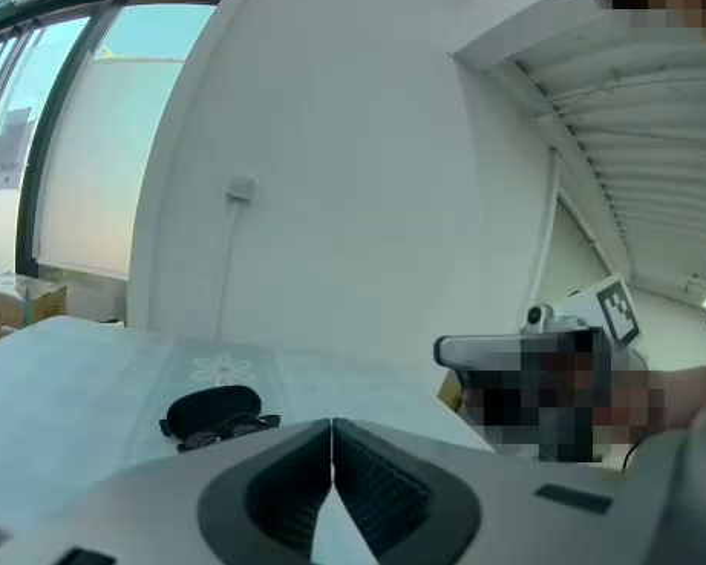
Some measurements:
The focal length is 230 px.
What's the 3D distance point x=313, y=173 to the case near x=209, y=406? About 860mm.
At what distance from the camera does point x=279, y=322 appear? About 919mm.
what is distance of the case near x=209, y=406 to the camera About 306mm.
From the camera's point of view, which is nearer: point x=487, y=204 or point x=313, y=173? Point x=313, y=173.
